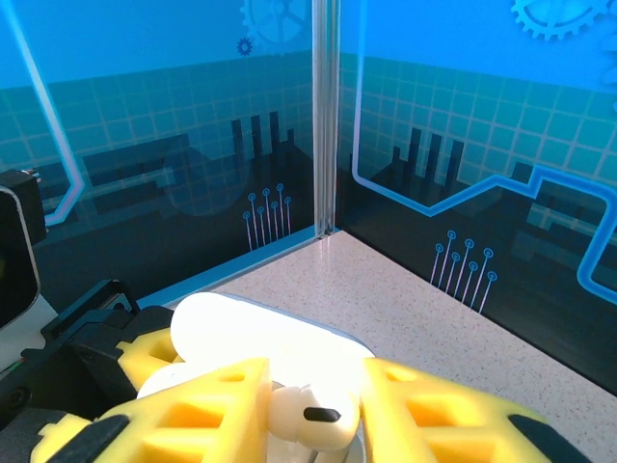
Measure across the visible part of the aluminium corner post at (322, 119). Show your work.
Physical size ~ 5.5 cm
Edge pixels: (312, 119), (337, 119)
Size in pixels = 337 - 312 = 25 px
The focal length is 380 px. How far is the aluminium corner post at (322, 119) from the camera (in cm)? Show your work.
Distance from the camera = focal length * physical size / size in pixels = 380 * 5.5 / 25 = 83.6 cm
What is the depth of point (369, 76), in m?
0.726
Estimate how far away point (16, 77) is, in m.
0.501
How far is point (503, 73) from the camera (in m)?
0.534
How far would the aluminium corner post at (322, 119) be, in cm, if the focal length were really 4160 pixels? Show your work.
Distance from the camera = focal length * physical size / size in pixels = 4160 * 5.5 / 25 = 915.2 cm
